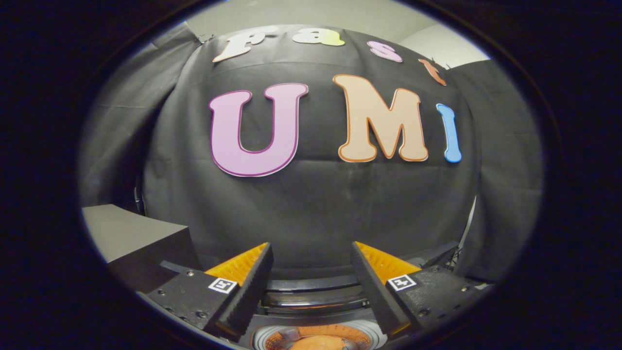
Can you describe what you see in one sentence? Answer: Through a round fisheye view, I see my two gripper fingers with orange pads in front of a dark cloth backdrop with colourful letters spelling "Fast UMI".
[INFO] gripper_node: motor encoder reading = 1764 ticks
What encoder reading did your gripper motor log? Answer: 1764 ticks
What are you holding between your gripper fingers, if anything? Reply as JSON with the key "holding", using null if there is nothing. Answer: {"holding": null}
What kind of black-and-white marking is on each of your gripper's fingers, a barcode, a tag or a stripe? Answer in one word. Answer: Tag
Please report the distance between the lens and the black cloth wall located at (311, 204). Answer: around 12.9 inches
